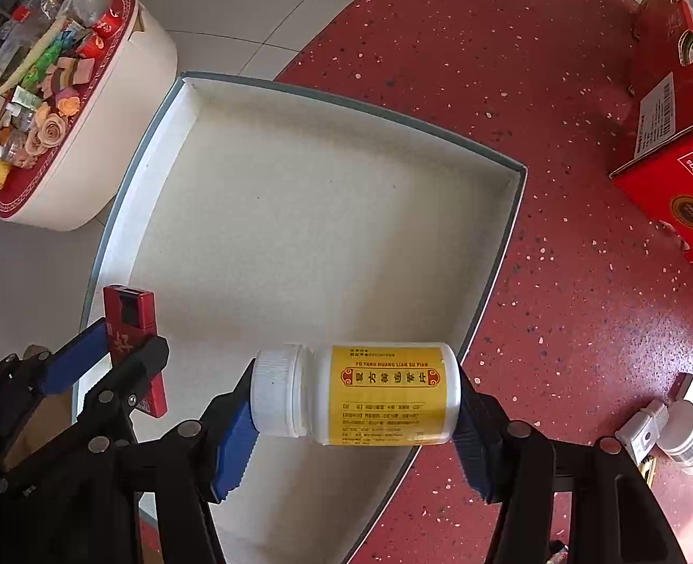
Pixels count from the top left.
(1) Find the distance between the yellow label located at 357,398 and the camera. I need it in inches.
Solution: 3.5
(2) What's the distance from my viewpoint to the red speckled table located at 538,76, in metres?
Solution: 0.163
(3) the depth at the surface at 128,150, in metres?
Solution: 0.727
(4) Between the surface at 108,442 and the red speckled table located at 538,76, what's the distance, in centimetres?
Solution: 28.6
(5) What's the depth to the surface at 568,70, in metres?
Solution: 0.160
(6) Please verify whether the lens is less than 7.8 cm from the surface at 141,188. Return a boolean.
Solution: False
